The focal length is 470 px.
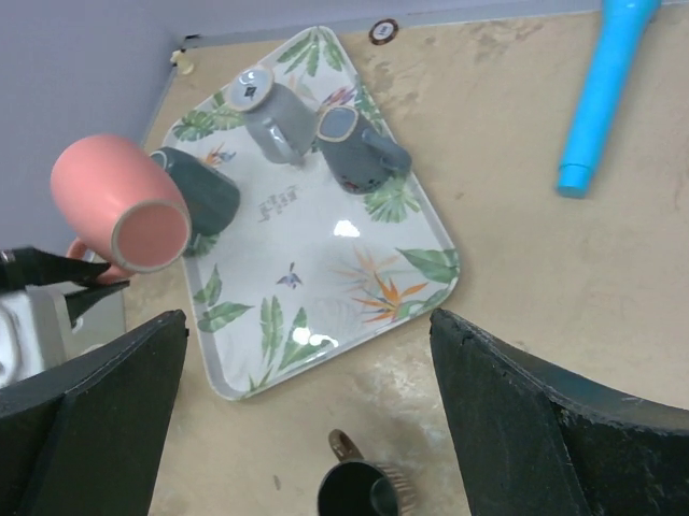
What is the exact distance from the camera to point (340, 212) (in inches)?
21.20

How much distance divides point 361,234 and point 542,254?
18.1 centimetres

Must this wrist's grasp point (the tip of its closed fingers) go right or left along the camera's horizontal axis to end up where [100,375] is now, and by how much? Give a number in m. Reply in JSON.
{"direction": "left", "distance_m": 0.034}

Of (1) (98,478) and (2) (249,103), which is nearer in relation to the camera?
(1) (98,478)

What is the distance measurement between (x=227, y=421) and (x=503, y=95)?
0.467 meters

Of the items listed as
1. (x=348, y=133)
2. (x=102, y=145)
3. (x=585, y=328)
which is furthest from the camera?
(x=348, y=133)

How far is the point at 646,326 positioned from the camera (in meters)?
0.391

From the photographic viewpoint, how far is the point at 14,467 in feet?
0.192

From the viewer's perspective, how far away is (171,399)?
0.131 m

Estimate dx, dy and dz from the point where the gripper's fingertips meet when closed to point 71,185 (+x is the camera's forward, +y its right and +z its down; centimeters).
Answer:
(15.3, -17.0, -7.7)

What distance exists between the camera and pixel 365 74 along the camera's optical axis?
60.5 centimetres

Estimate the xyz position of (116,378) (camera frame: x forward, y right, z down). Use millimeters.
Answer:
(92, -47, 25)

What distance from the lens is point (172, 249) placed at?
31.9 centimetres

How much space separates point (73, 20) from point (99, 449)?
2.628ft

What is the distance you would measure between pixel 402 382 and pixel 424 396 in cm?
2.5

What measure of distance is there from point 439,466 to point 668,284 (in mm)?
241

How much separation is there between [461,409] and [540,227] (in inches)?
14.58

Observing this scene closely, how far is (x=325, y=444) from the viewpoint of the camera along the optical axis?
1.509 feet

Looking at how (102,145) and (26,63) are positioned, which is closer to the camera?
(102,145)

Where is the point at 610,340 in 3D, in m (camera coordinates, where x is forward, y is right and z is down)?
(0.397, 0.217, 0.068)

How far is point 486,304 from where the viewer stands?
44.6 cm

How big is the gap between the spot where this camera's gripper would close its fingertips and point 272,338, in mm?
383

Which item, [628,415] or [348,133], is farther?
[348,133]

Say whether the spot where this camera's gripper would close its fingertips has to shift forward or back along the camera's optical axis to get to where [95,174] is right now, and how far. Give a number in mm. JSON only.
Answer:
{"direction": "forward", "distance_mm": 152}

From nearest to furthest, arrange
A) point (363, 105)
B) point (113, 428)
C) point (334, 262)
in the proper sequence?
point (113, 428)
point (334, 262)
point (363, 105)

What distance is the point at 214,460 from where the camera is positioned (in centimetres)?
50.2

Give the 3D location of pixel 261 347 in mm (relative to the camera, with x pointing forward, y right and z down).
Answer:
(521, -95, 101)
